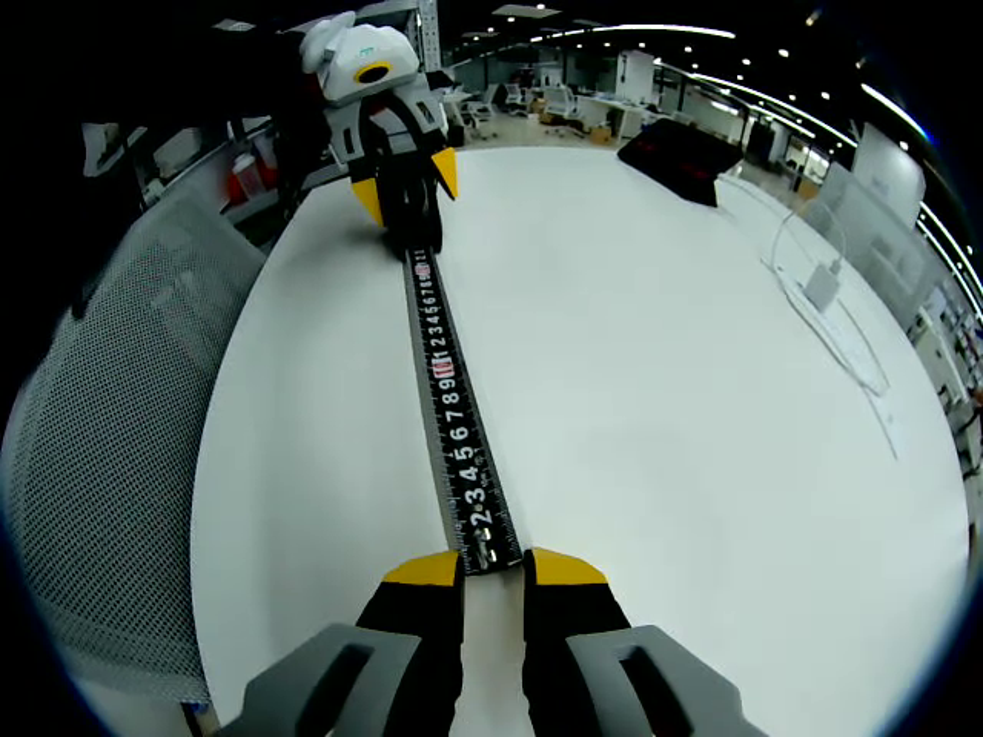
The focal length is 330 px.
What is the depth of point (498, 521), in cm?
12.4
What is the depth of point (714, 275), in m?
0.242
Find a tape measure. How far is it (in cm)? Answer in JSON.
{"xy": [469, 487], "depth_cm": 13.3}
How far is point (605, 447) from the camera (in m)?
0.155
